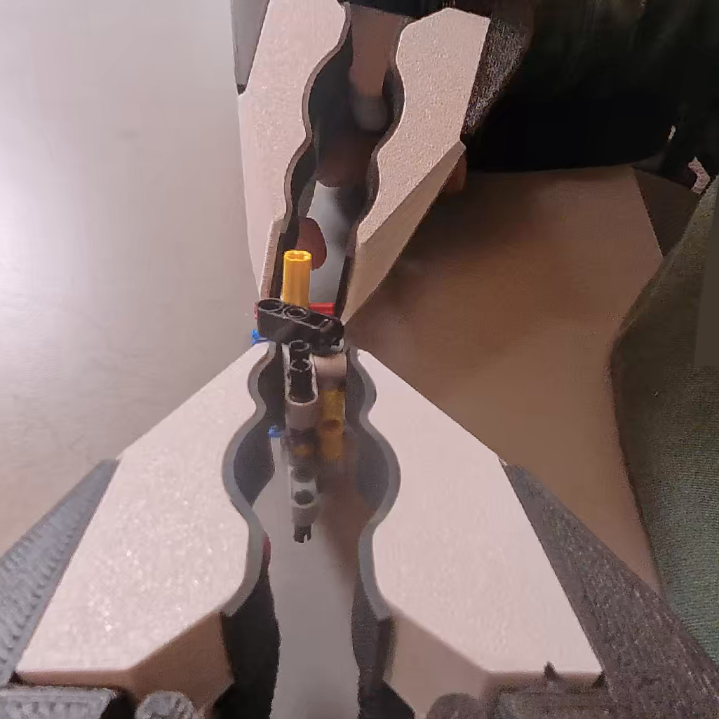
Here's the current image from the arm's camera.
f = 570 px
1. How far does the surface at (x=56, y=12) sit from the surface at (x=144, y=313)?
roughly 224 mm
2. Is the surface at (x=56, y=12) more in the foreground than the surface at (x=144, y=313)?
nope
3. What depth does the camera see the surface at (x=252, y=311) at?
roughly 226 mm
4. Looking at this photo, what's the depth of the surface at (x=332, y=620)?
roughly 161 mm
